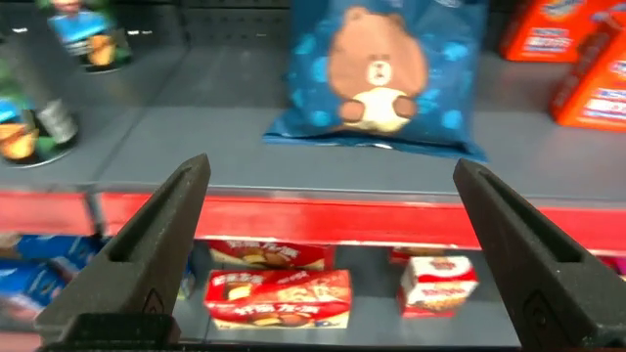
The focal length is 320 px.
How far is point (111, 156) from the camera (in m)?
0.300
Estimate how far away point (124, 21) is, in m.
0.453
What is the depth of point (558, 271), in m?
0.074
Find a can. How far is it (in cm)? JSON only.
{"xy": [81, 19], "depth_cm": 36.8}
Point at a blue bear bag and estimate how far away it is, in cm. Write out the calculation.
Position in the image: (381, 74)
Opposite edges: (287, 74), (473, 79)
Span in the image = sqrt((473 - 287)**2 + (79 - 74)**2) = 186 px
Physical span ~ 15.7 cm
Depth = focal length * physical span / span in the image = 320 * 15.7 / 186 = 27.0 cm
